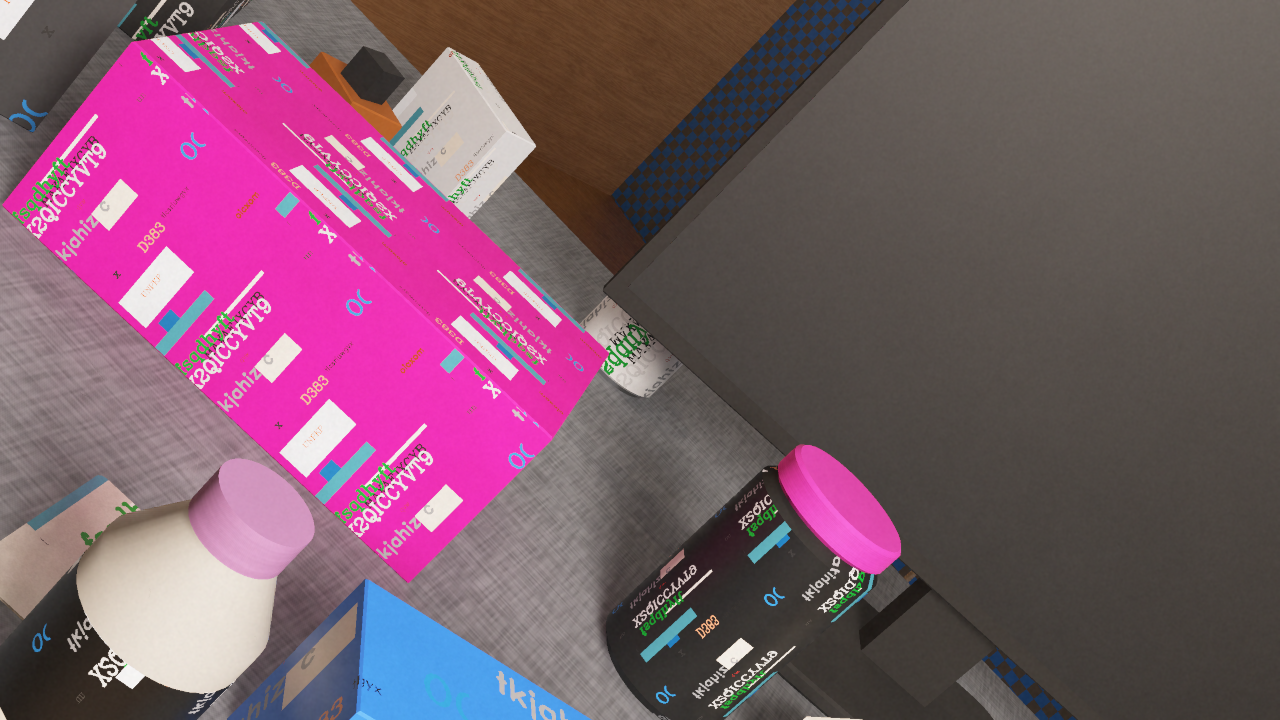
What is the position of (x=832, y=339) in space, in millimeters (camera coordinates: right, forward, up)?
(107, 897, 11)

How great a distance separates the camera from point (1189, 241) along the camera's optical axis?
86.3 centimetres

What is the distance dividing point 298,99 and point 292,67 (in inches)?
1.24

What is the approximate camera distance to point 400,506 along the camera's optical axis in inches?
25.92

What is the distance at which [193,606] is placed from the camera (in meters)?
0.41

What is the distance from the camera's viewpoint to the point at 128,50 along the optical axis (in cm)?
62.5

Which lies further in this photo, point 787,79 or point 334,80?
point 787,79

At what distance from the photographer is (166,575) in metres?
0.40

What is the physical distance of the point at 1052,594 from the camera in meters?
0.94

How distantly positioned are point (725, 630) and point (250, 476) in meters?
0.34

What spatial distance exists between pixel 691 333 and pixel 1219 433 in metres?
0.30

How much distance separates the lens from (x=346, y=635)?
487 millimetres

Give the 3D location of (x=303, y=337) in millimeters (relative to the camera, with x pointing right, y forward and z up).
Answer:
(-135, 645, 9)

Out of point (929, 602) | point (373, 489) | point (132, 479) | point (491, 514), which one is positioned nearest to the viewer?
point (132, 479)

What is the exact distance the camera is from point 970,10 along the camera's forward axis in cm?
83.2

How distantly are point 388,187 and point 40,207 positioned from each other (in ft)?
0.48

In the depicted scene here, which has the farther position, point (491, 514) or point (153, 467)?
point (491, 514)

